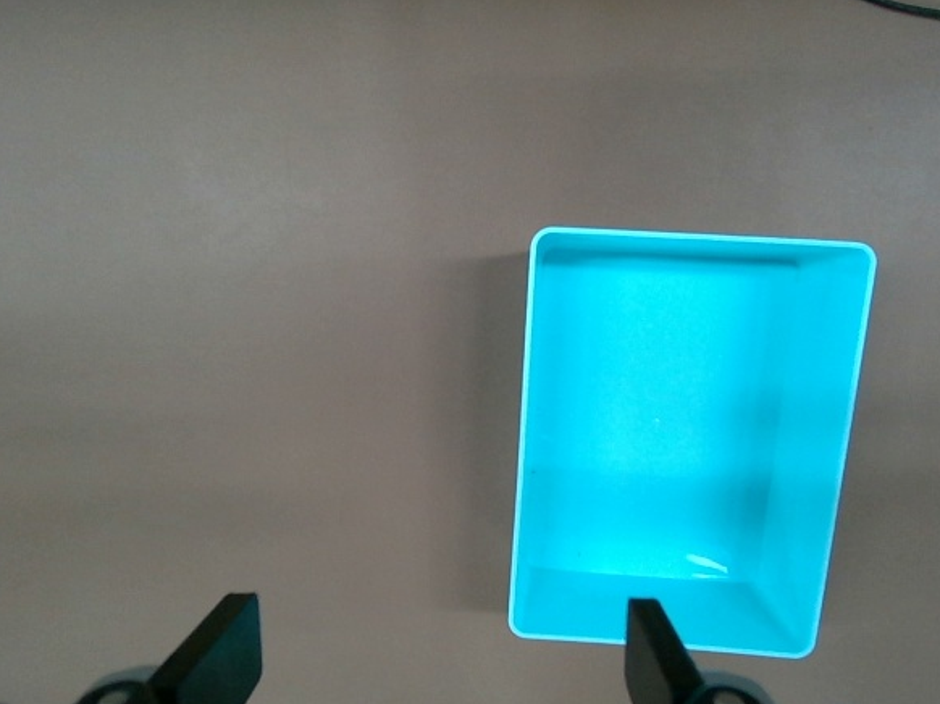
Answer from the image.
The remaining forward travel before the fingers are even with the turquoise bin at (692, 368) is 39 centimeters.
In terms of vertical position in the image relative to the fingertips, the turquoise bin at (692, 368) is further up.
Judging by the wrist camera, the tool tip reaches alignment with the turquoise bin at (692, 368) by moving up.
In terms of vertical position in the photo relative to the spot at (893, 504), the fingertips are further down.
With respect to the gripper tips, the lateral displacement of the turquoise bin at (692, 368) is 19 centimeters to the right.
